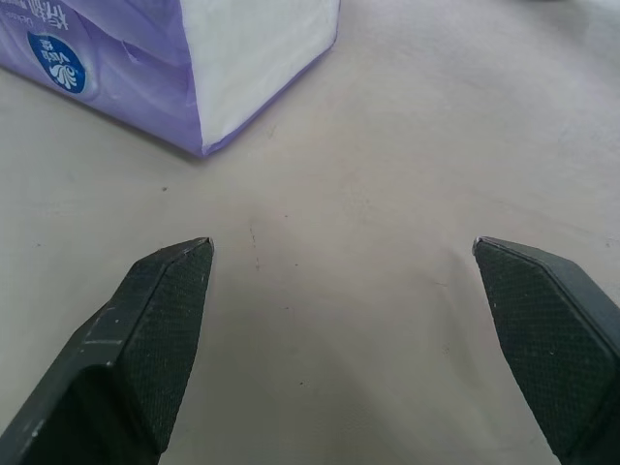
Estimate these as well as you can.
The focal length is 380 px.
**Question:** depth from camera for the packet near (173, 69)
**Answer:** Approximately 11 centimeters.

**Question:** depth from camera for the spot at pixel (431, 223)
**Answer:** Approximately 13 centimeters.

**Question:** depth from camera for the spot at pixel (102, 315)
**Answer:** Approximately 6 centimeters.

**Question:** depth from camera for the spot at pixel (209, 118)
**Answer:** Approximately 12 centimeters.

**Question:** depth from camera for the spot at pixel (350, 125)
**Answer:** Approximately 15 centimeters.

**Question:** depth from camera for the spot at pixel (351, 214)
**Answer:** Approximately 13 centimeters.

